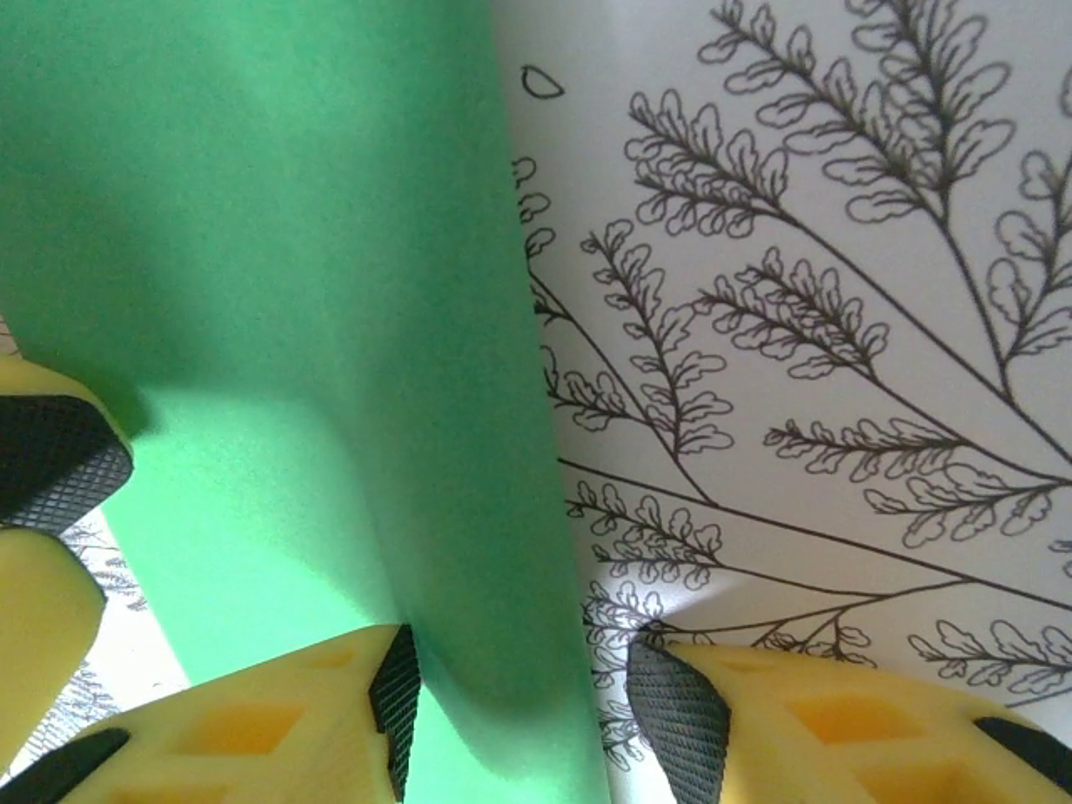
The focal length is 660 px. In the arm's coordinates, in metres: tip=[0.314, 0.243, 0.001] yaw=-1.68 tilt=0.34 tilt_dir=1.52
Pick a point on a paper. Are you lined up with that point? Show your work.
Paper: pixel (798, 208)
Where the gripper would land: (549, 650)
Error right in the picture ~ 0.024 m
Error up in the picture ~ 0.063 m
Picture right, in the arm's axes = (cos(yaw), sin(yaw)) = (cos(-1.68), sin(-1.68)) = (-0.109, -0.994)
Picture up, in the arm's axes = (-sin(yaw), cos(yaw)) = (0.994, -0.109)
Move = error right * picture right + error up * picture up = 0.024 * (-0.109, -0.994) + 0.063 * (0.994, -0.109) = (0.060, -0.031) m
Target = tip + move = (0.314, 0.243) + (0.060, -0.031) = (0.374, 0.212) m
Length of the move = sqrt(0.060**2 + (-0.031)**2) = 0.068 m
Lined up (within 0.02 m)? 0.068 >= 0.02, so no
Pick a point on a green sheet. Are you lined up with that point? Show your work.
Green sheet: pixel (262, 238)
Where the gripper would land: (549, 650)
Error right in the picture ~ -0.033 m
Error up in the picture ~ 0.058 m
Picture right, in the arm's axes = (cos(yaw), sin(yaw)) = (cos(-1.68), sin(-1.68)) = (-0.109, -0.994)
Picture up, in the arm's axes = (-sin(yaw), cos(yaw)) = (0.994, -0.109)
Move = error right * picture right + error up * picture up = -0.033 * (-0.109, -0.994) + 0.058 * (0.994, -0.109) = (0.061, 0.026) m
Target = tip + move = (0.314, 0.243) + (0.061, 0.026) = (0.375, 0.269) m
Length of the move = sqrt(0.061**2 + 0.026**2) = 0.066 m
Lined up (within 0.02 m)? 0.066 >= 0.02, so no
